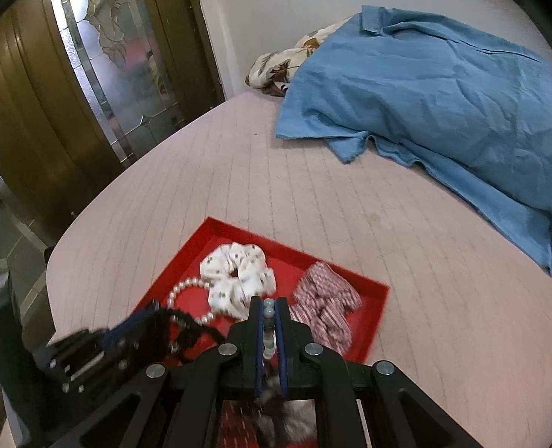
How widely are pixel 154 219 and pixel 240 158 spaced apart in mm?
199

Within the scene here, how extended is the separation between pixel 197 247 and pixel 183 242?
4.2 centimetres

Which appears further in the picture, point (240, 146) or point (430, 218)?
point (240, 146)

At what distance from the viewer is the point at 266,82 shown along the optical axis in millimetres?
584

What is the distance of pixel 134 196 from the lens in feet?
1.34

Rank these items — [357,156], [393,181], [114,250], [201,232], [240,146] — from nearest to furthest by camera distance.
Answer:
[201,232] < [114,250] < [393,181] < [357,156] < [240,146]

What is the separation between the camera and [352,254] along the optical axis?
278 mm

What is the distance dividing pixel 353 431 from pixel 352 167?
0.40 metres

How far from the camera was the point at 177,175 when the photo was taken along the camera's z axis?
431 millimetres

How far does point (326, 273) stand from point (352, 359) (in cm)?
9.3

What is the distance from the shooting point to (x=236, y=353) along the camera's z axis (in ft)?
0.23

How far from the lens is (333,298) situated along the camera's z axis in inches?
8.20

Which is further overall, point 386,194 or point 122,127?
point 122,127

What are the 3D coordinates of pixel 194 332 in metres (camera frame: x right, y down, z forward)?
(-0.083, 0.111, 0.208)

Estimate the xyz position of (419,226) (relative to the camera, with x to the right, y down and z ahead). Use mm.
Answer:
(213, -1, 295)

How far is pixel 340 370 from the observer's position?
60mm

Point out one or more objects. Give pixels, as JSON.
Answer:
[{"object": "pale beaded bracelet", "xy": [269, 324]}]

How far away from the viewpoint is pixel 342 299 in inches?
8.26
